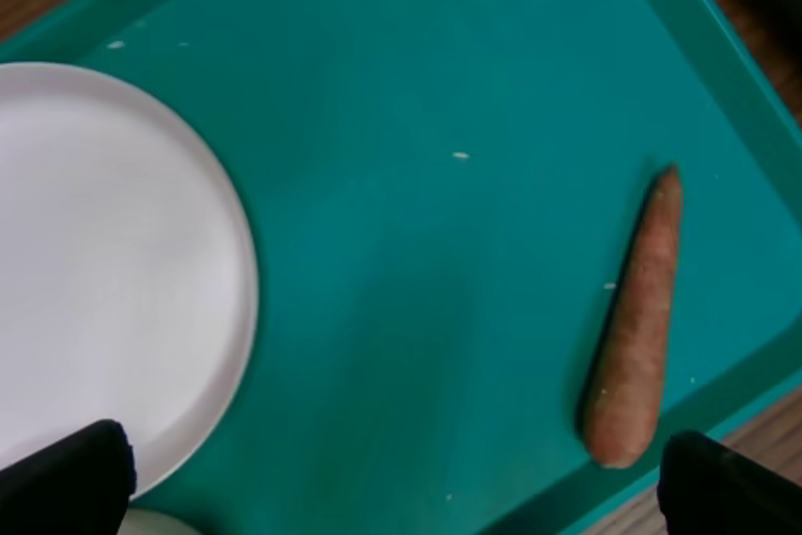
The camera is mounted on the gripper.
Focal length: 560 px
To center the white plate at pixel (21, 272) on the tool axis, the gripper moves 0.164 m left and 0.040 m down.
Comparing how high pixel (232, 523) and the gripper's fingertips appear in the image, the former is lower.
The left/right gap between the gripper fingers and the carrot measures 0.096 m right.
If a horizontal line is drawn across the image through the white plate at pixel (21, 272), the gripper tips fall below it.
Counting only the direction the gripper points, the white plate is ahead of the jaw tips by 0.142 m.
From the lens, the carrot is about 0.222 m away.
